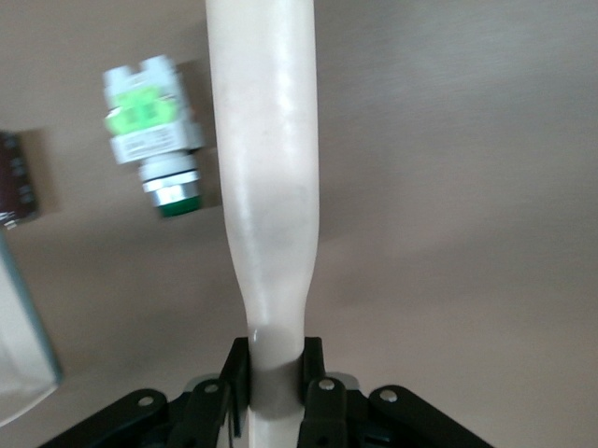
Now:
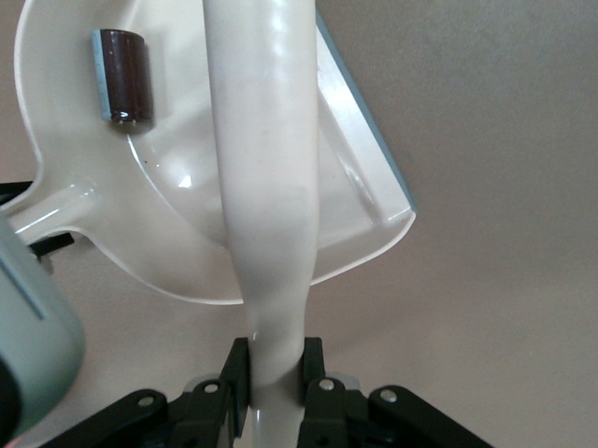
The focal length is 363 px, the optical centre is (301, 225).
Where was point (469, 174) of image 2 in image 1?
[117, 366]
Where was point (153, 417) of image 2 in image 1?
on the gripper
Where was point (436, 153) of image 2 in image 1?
[90, 343]
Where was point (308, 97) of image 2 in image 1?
moved
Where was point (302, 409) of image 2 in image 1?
moved
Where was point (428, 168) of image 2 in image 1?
[83, 353]
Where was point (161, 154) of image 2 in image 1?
out of view
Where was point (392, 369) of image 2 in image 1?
out of view
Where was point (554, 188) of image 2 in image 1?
hidden
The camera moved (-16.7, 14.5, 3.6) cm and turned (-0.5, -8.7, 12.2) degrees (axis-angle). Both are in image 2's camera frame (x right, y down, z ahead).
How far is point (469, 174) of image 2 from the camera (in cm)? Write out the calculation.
Same point in image 1: (117, 366)
Lens distortion: small
With the camera's turn undone = (117, 366) rotated by (0.5, 8.7, -12.2) degrees = (213, 383)
Disparity in x = 213 − 469 = -256 px
Pixels from centre = 213 − 301 = -88 px
Depth = (focal length × move right − pixels from centre × move ahead) ÷ disparity = (363 × (-16.7) − (-88) × 3.6) ÷ (-256) = (-6062.1 − (-316.8)) ÷ (-256) = -5745.3 ÷ (-256) = 22.4 cm
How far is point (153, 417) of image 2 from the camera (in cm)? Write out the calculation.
Same point in image 1: it moves with the camera, so can't triangulate
Estimated depth ≈ 10.4 cm
